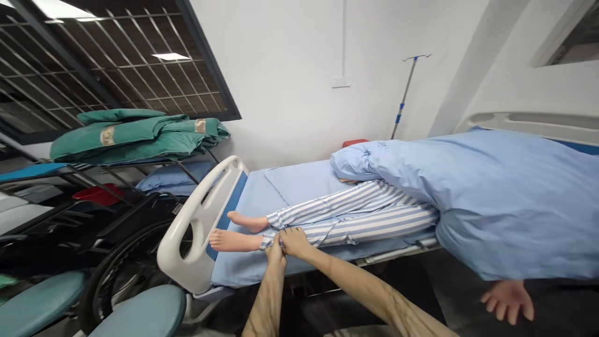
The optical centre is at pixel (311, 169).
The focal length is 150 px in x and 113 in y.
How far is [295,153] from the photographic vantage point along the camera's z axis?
1.874m

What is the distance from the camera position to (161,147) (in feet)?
2.954

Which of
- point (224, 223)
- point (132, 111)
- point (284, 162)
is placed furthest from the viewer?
point (284, 162)

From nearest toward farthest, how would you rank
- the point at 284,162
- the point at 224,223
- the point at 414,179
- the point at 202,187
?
1. the point at 414,179
2. the point at 202,187
3. the point at 224,223
4. the point at 284,162

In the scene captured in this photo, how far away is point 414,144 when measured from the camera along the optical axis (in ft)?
2.180

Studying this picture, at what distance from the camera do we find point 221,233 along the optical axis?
45.0 cm

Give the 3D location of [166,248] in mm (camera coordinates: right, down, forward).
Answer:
(-410, 298, 413)

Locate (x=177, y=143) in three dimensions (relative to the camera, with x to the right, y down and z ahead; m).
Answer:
(-0.842, -0.214, 0.917)

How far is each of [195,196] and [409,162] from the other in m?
0.867

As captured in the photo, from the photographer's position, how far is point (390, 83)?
1316mm

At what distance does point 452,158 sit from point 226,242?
2.772ft

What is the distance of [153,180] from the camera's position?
4.345ft

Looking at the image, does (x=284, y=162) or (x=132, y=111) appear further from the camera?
(x=284, y=162)

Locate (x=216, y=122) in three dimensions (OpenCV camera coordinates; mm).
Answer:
(-816, -532, 1255)

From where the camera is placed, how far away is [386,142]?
0.779m

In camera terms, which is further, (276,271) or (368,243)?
(368,243)

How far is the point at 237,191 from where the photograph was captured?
0.924 metres

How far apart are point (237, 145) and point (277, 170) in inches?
47.29

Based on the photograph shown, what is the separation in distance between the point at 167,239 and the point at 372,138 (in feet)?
6.389

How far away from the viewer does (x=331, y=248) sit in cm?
57.2

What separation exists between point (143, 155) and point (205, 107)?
2.522 ft

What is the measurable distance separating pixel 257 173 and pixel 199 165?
735mm
